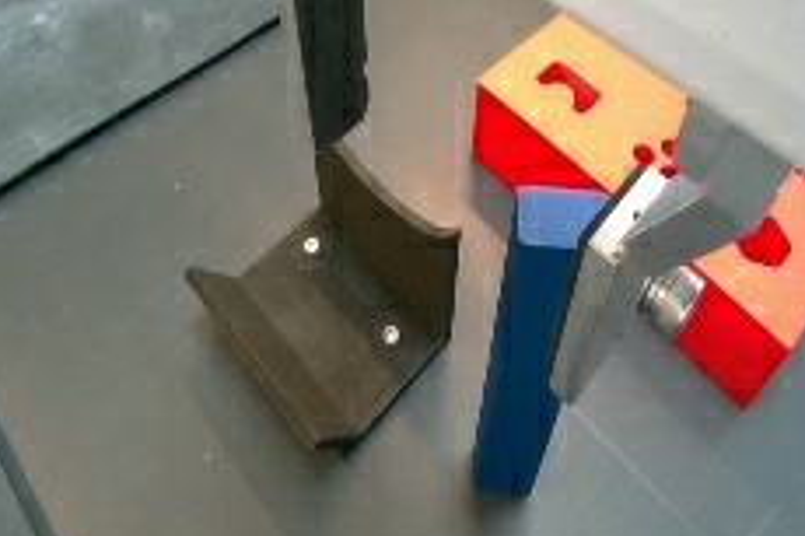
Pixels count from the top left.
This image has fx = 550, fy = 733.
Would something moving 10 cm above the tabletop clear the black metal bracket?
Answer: Yes
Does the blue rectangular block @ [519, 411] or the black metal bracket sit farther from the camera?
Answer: The black metal bracket.
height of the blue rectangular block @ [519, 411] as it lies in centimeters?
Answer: It stands 15.0 cm high.
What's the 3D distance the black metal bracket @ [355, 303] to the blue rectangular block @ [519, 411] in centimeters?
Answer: It's about 13.8 cm.
